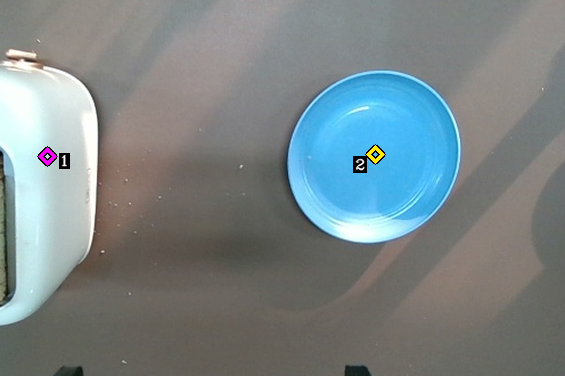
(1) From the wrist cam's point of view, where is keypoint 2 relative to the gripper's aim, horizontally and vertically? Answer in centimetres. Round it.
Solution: 16 cm right, 9 cm up.
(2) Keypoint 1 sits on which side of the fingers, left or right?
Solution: Left.
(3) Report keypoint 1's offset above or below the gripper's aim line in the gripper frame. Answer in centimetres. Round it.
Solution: 9 cm up.
